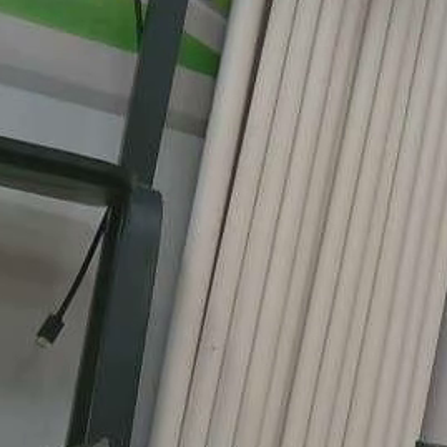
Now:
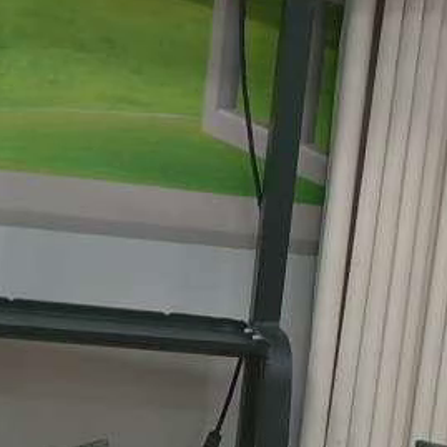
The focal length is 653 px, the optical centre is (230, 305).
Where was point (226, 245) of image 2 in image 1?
[91, 104]
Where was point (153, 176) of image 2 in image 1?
[7, 2]
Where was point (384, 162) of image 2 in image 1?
[295, 12]
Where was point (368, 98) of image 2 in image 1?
out of view
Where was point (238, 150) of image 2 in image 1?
out of view
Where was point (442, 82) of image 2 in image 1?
out of view
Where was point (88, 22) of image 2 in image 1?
out of view
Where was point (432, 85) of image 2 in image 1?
out of view
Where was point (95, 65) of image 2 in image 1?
out of view
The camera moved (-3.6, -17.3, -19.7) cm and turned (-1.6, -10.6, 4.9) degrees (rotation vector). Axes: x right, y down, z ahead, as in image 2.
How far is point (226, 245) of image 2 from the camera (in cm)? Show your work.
Match in image 1: (91, 104)
Lens distortion: small
Corrected for the turn = (91, 104) rotated by (1.6, 10.6, -4.9) degrees = (196, 96)
Shift in y = 96 - 245 = -149 px
Pixels from centre = 96 - 305 = -209 px
Depth = (focal length * move down - pixels from centre * move ahead) / shift = (653 * (-17.3) - (-209) * (-19.7)) / (-149) = (-11296.9 - 4117.3) / (-149) = -15414.2 / (-149) = 103.5 cm
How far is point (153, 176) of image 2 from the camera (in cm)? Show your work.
Match in image 1: (7, 2)
Lens distortion: small
Corrected for the turn = (7, 2) rotated by (1.6, 10.6, -4.9) degrees = (109, 9)
Shift in y = 9 - 176 = -167 px
Pixels from centre = 9 - 305 = -296 px
Depth = (focal length * move down - pixels from centre * move ahead) / shift = (653 * (-17.3) - (-296) * (-19.7)) / (-167) = (-11296.9 - 5831.2) / (-167) = -17128.1 / (-167) = 102.6 cm
